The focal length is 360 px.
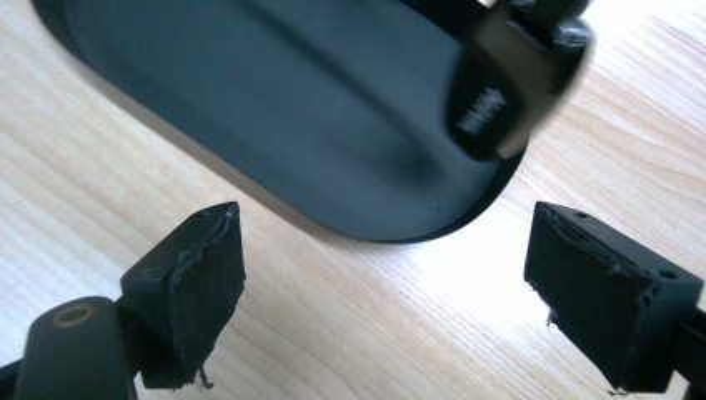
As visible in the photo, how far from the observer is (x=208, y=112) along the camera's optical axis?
21.5cm

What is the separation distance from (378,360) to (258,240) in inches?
3.74

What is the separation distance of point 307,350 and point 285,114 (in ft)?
0.449

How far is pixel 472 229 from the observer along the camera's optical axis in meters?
0.214

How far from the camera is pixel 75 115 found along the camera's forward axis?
0.211 meters

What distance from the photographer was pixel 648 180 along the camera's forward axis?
22.5cm

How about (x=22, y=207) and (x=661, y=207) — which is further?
(x=661, y=207)

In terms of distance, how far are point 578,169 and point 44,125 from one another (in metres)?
0.321

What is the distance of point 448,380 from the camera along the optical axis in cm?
20.2

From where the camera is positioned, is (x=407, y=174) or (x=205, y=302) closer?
(x=205, y=302)

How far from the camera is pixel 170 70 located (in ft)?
0.715

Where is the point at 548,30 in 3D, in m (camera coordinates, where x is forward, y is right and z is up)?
(0.120, 0.065, 0.056)

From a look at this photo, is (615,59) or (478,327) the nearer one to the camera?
(478,327)

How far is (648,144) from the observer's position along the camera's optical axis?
0.749 feet

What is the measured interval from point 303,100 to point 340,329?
0.135m

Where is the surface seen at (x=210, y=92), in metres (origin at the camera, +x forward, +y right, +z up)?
(0.217, -0.085, 0.064)

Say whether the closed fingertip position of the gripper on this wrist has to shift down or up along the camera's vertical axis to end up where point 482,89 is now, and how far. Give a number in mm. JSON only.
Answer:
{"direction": "up", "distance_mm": 52}

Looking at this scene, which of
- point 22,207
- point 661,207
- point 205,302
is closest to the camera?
point 205,302

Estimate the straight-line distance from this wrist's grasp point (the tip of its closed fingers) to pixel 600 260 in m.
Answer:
0.058

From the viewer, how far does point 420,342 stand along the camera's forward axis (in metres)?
0.203

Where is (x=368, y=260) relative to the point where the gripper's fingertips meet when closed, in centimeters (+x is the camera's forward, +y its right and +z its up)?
(9.6, 0.1, -2.9)

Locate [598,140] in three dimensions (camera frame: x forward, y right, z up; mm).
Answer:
(227, 155, 37)

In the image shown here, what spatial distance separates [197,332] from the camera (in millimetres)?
71

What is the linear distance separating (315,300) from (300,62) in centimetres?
14.3

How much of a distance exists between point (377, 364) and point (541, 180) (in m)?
0.147

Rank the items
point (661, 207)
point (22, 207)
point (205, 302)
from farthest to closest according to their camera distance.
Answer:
1. point (661, 207)
2. point (22, 207)
3. point (205, 302)

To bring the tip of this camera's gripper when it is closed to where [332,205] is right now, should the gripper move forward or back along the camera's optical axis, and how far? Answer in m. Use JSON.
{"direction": "forward", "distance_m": 0.099}
